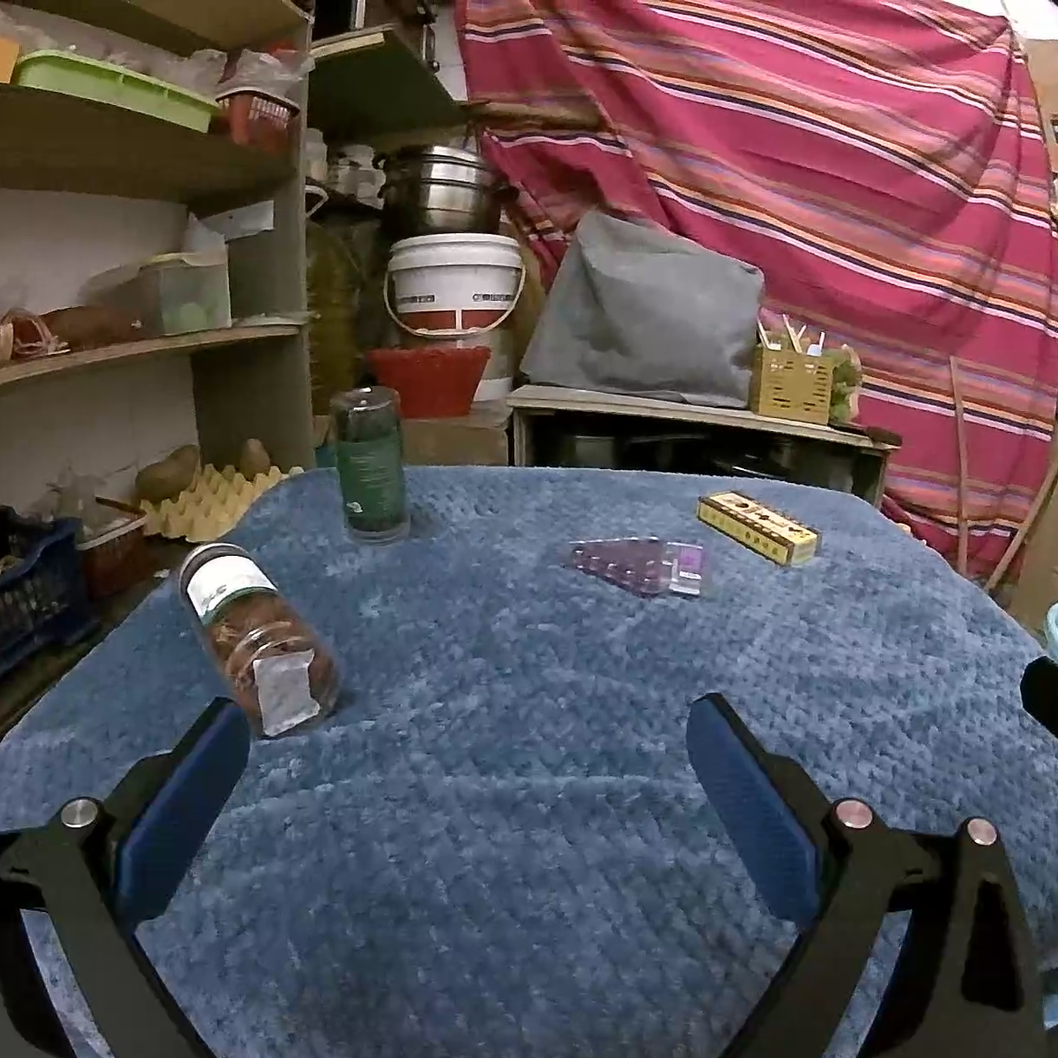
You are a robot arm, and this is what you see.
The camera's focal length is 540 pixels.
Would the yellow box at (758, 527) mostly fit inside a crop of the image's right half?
yes
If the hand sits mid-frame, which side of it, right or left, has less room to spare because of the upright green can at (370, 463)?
left
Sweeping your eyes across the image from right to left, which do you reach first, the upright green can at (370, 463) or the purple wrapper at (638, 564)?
the purple wrapper
